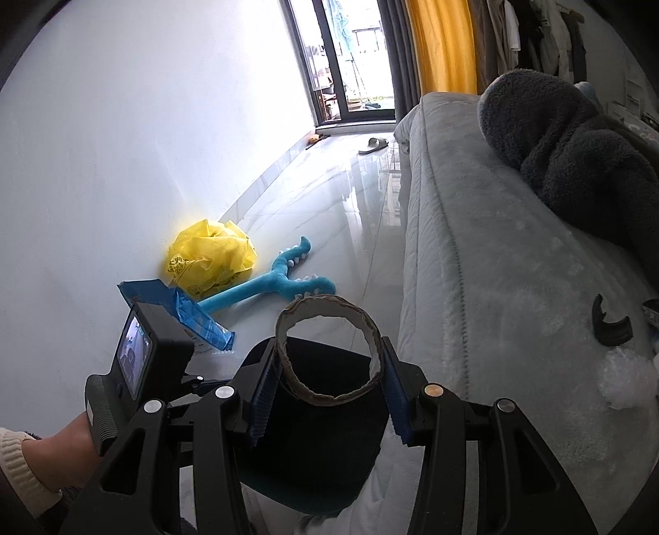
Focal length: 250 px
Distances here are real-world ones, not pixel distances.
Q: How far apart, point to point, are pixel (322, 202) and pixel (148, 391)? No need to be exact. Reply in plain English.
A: Somewhere around 1.11 m.
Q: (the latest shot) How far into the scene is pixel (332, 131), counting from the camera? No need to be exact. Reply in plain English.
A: The depth is 1.87 m.
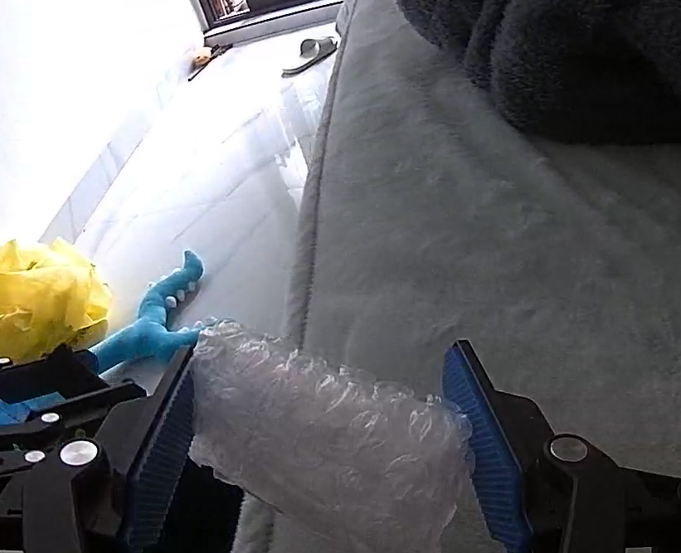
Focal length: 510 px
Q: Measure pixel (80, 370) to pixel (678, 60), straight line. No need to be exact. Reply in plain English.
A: I'd say 0.35 m.
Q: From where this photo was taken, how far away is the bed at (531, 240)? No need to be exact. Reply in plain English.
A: About 0.24 m from the camera.
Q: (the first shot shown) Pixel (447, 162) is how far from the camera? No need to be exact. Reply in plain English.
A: The depth is 0.33 m.
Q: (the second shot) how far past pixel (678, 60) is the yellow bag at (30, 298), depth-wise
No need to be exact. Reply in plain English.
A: 0.64 m behind.
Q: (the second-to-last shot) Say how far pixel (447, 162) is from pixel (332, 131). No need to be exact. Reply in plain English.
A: It's about 1.87 m.
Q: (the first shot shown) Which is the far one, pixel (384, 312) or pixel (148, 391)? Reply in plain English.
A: Pixel (384, 312) sits farther back.
